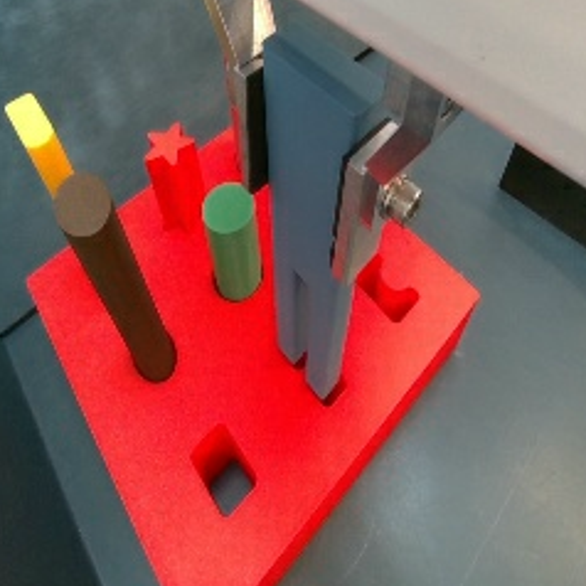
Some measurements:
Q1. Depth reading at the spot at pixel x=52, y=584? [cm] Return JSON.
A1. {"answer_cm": 20.4}

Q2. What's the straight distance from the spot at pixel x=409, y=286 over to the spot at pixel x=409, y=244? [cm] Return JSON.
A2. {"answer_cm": 2.9}

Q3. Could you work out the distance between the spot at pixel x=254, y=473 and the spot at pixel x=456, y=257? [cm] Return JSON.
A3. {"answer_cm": 23.0}

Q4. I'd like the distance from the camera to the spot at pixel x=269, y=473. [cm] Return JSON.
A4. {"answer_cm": 21.1}

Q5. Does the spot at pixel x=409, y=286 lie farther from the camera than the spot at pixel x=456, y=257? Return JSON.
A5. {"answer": false}

